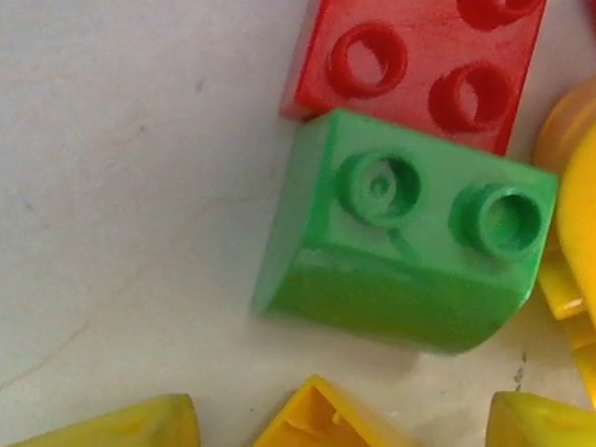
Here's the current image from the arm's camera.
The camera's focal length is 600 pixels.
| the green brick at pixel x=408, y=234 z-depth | 2.7 inches |
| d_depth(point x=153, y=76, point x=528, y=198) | 0.9 inches |
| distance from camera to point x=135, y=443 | 3.0 inches |
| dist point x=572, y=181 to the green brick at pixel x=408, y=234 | 0.9 inches |
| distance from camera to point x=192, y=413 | 3.7 inches |
